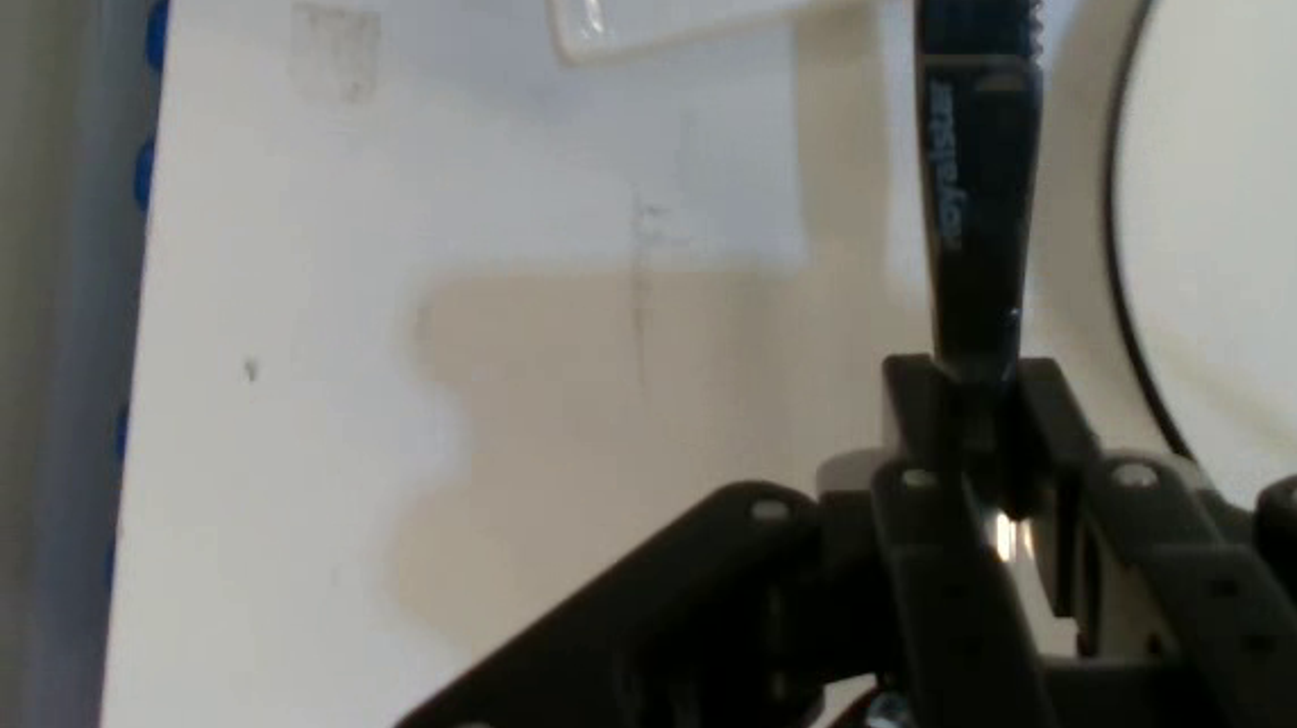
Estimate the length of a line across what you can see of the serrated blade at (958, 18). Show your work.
Physical span ~ 1.3 cm
Edges: (916, 20), (1034, 17)
Span in the image = sqrt((1034 - 916)**2 + (20 - 17)**2) = 118 px
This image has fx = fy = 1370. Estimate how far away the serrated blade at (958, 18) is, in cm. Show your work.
Depth = focal length * physical span / span in the image = 1370 * 1.3 / 118 = 15.1 cm
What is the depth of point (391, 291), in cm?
28.7
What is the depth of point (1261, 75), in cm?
25.2
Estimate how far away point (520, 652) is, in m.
0.110
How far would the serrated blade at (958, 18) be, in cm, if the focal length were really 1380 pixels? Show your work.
Depth = focal length * physical span / span in the image = 1380 * 1.3 / 118 = 15.2 cm
